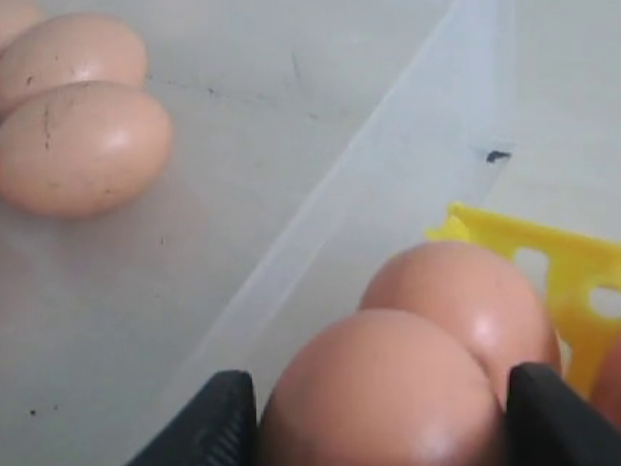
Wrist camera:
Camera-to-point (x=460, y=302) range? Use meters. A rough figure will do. Around 0.13 meters.
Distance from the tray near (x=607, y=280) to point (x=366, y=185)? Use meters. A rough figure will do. Roughly 0.06 meters.
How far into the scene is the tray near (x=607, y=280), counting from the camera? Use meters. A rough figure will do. Maybe 0.17 meters.
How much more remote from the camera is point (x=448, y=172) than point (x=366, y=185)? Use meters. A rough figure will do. Something like 0.05 meters.
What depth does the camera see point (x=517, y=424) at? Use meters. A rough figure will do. 0.11 meters, roughly.
